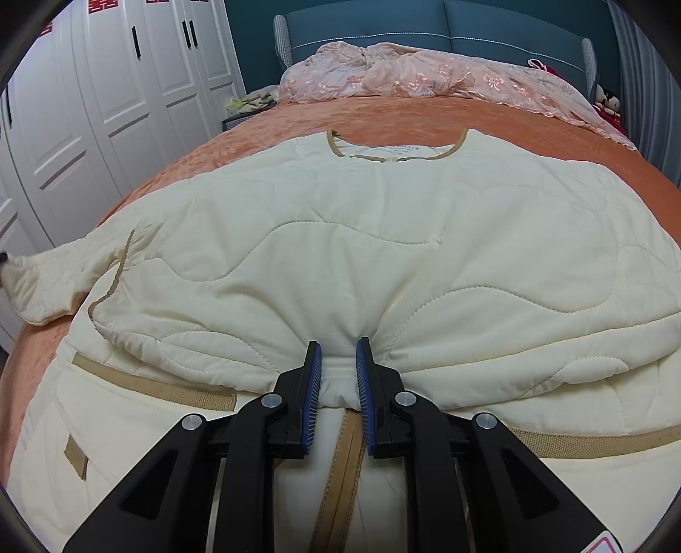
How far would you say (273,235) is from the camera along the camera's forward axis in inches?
5.27

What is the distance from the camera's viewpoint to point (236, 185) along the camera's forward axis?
16.7 cm

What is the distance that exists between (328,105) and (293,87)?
34.2 cm

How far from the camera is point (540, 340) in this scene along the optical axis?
8.2 cm

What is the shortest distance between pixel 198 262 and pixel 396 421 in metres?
0.131

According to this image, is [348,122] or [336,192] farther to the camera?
[348,122]

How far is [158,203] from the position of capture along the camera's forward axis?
0.740 feet

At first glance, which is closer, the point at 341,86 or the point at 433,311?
the point at 433,311

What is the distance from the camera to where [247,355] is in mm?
106

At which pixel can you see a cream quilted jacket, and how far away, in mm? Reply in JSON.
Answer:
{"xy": [341, 238], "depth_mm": 131}

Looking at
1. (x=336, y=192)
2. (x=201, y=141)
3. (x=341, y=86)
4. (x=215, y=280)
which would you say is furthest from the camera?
(x=201, y=141)

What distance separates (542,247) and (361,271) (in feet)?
0.306

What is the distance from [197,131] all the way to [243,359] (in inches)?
62.57

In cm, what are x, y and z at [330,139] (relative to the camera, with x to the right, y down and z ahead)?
(-1.4, -17.2, 27.5)

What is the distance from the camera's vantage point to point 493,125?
39.2 cm

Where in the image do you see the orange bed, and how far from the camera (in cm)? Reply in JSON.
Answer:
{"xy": [383, 115], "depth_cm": 48.6}

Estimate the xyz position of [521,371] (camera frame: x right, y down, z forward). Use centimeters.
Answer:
(6.7, 3.3, 7.8)

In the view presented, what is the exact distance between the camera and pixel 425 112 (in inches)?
19.72

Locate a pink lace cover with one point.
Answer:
[425,76]

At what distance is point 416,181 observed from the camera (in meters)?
0.158

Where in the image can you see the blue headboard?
(425, 21)
